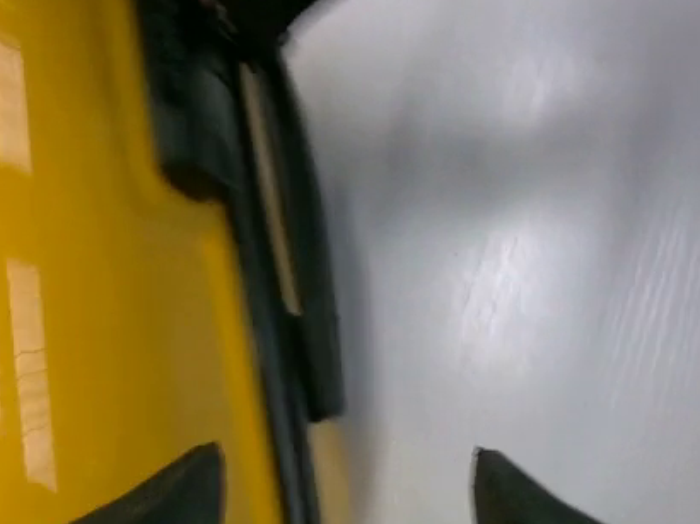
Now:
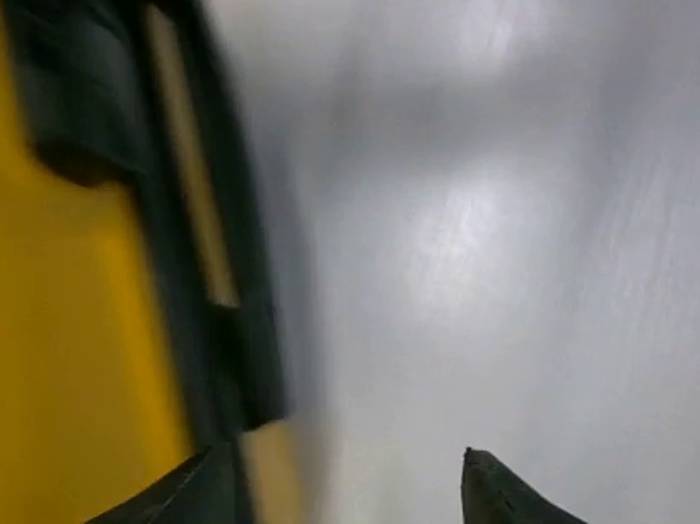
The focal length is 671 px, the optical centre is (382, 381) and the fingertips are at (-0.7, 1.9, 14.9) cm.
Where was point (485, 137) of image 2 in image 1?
[525, 182]
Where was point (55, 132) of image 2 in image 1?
[181, 155]
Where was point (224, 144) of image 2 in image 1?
[298, 179]
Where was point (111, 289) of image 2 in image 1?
[206, 289]
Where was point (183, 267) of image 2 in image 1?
[262, 276]
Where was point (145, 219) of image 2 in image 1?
[235, 235]
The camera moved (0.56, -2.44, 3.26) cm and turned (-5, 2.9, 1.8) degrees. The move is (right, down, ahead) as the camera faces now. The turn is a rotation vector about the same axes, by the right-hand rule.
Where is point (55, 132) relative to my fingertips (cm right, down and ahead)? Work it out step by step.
In image 1: (181, 155)
Lens distortion: small
With the camera's turn undone = (181, 155) rotated by (5, -2.9, -1.8) degrees = (127, 90)
Disparity in x = 127 - 55 = 72 px
Pixels from centre = 127 - 382 = -255 px
Depth = (focal length * move right - pixels from centre * move ahead) / disparity = (671 * 0.56 - (-255) * 3.26) / 72 = (375.76 - (-831.3)) / 72 = 1207.06 / 72 = 16.8 cm
Right of the camera = (x - centre x) * depth / focal length = (55 - 382) * 16.8 / 671 = -8.2 cm
Down from the camera = (y - centre y) * depth / focal length = (132 - 381) * 16.8 / 671 = -6.2 cm
From the fingertips = (right, down, depth) - fingertips = (-8.2, -6.2, 16.8) - (-0.7, 1.9, 14.9) = (-7.5, -8.1, 1.9) cm
Is that point where the fingertips would close? no
